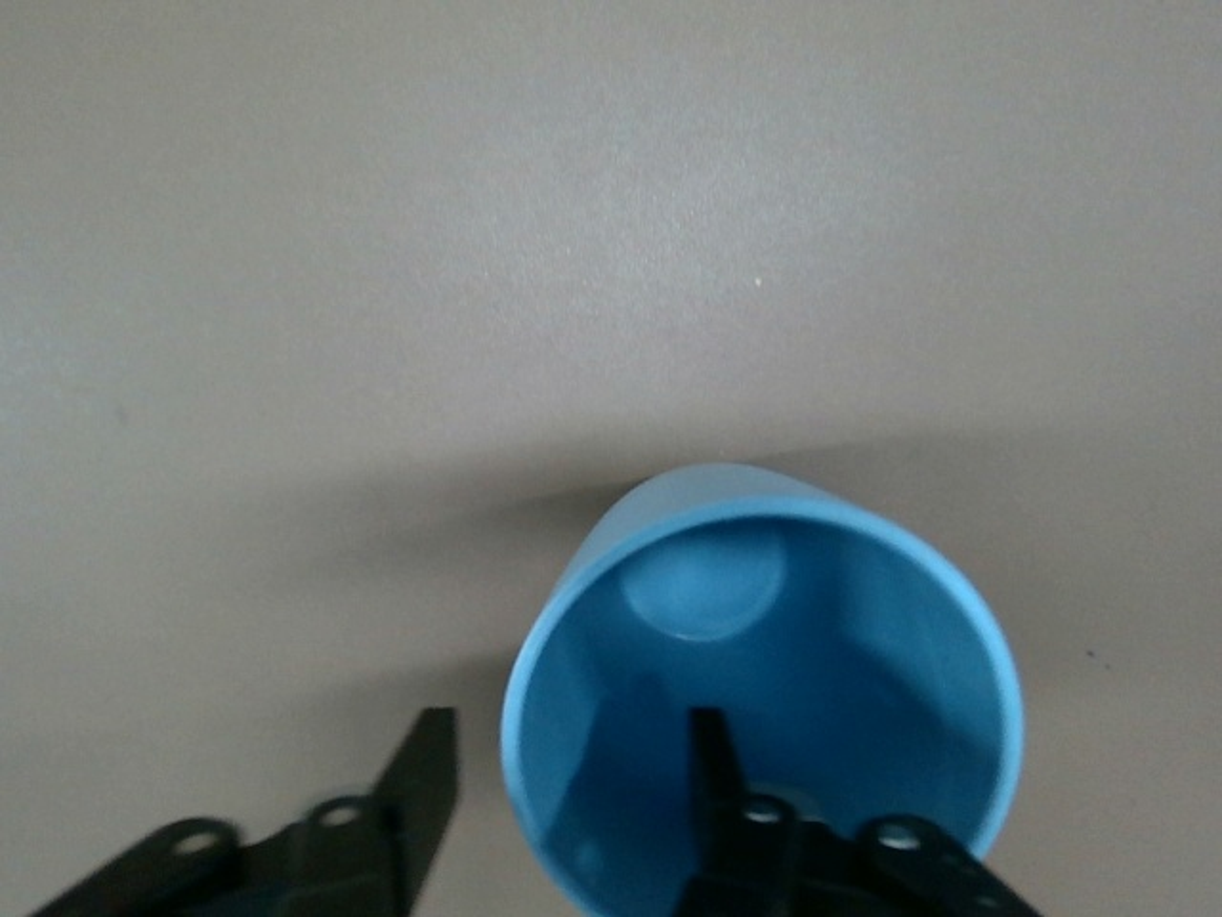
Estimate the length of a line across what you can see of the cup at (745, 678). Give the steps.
True size ≈ 8.2 cm
Edges: (501, 723), (1001, 632)
Apparent size = √((1001 − 501)² + (723 − 632)²) = 508 px
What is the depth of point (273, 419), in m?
0.20
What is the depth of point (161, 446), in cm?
20.2
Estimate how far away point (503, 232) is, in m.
0.19
